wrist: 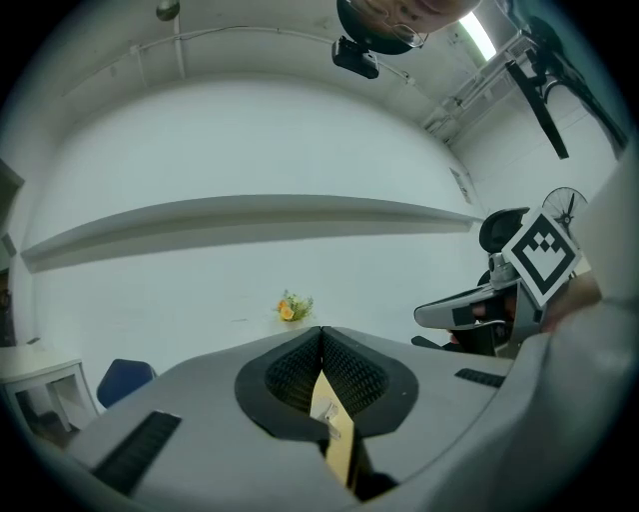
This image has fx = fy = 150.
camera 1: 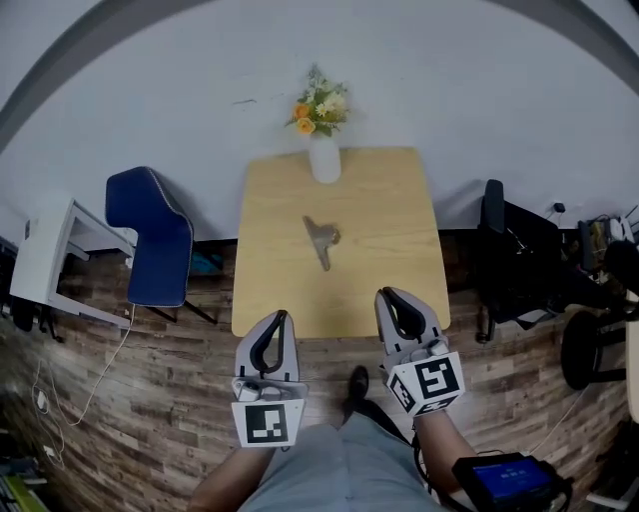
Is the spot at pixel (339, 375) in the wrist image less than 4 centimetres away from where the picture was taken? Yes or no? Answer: no
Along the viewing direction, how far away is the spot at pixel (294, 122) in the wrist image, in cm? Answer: Roughly 83.2 centimetres.
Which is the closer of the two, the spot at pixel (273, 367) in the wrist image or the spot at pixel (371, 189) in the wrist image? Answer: The spot at pixel (273, 367) in the wrist image is nearer the lens.
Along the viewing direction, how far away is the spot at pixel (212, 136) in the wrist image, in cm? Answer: I'd say 62.2 centimetres.
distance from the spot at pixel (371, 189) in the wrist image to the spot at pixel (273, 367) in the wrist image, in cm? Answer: About 98.3 centimetres, straight-line.
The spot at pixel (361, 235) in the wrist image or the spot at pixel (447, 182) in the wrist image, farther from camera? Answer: The spot at pixel (447, 182) in the wrist image is the farther one.
